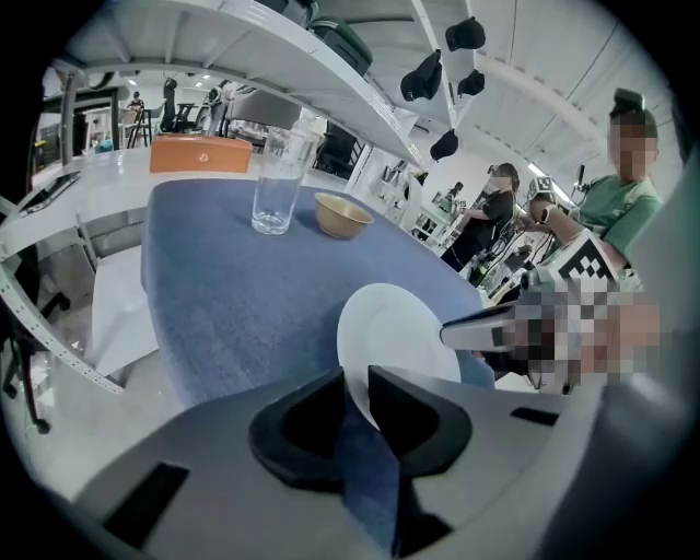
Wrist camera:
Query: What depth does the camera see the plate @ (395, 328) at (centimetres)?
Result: 15.4 cm
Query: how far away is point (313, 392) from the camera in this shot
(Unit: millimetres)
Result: 70 mm
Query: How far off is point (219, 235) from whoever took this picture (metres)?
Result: 0.160 m
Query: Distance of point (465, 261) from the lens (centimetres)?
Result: 127.9 cm
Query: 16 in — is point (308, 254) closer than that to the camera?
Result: yes
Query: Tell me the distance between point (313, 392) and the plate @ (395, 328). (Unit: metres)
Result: 0.104 m
